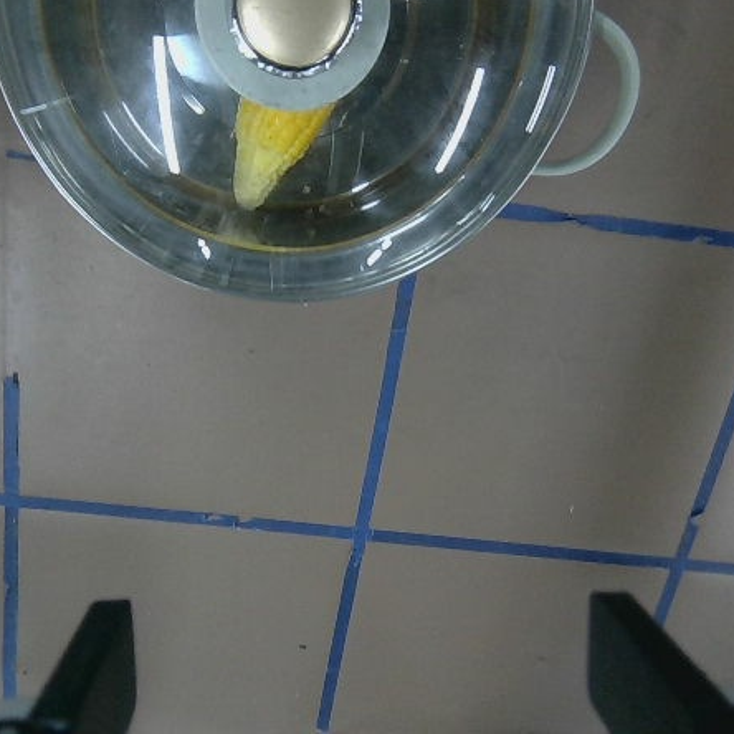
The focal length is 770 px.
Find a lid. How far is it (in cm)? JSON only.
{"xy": [199, 151], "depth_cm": 41.5}
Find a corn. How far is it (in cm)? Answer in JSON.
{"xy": [275, 138], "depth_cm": 36.6}
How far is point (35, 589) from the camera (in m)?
0.556
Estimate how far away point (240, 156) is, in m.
0.379
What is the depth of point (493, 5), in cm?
35.8
